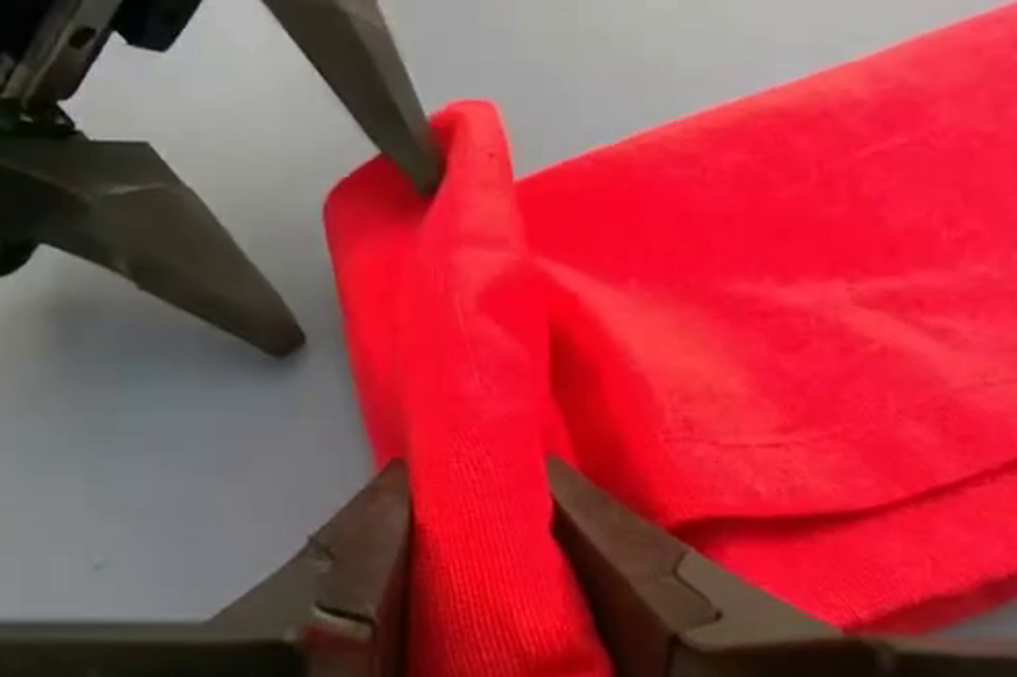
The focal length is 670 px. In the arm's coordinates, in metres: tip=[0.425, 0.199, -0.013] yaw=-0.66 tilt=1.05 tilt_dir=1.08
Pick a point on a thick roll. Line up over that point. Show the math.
Thick roll: at (456, 328)
Where the gripper would land: (479, 480)
Gap right in the image ≈ 0.002 m
Gap up in the image ≈ 0.014 m
Image right, in the arm's axes = (cos(yaw), sin(yaw)) = (cos(-0.66), sin(-0.66)) = (0.790, -0.613)
Image up, in the arm's axes = (-sin(yaw), cos(yaw)) = (0.613, 0.790)
Move = gap right * image right + gap up * image up = 0.002 * (0.790, -0.613) + 0.014 * (0.613, 0.790) = (0.010, 0.010) m
New position = tip + move = (0.425, 0.199) + (0.010, 0.010) = (0.435, 0.209) m
Length of the move = sqrt(0.010^2 + 0.010^2) = 0.014 m
Lined up already (within 0.02 m)? 0.014 < 0.02, so yes
